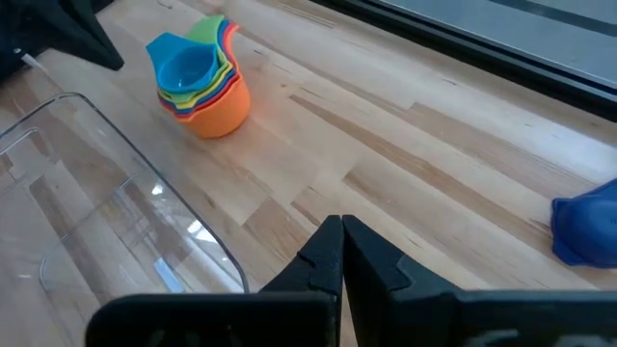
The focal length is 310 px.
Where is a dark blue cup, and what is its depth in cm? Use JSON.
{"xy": [585, 231], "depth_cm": 22.1}
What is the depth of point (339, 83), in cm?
34.6
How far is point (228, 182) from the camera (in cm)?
31.2
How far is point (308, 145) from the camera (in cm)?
31.6
